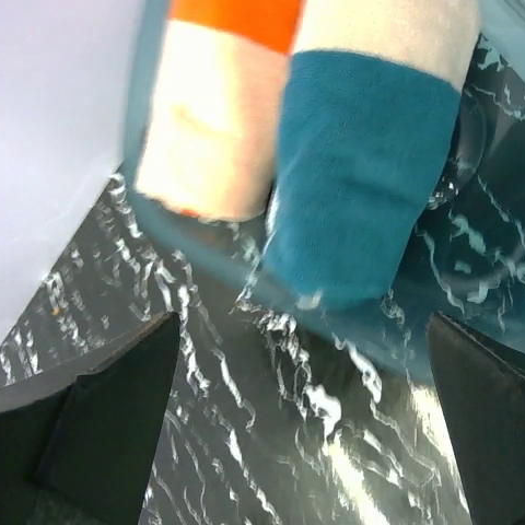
Sideways distance, fingertips to the towel at (380,66)? Measure in mm. Answer in a sentence. Answer: The lateral shift required before the jaws line up with the towel at (380,66) is 38 mm to the right.
Is the towel at (380,66) beyond where the jaws end up after a 70 mm advance along their pointing direction? Answer: Yes
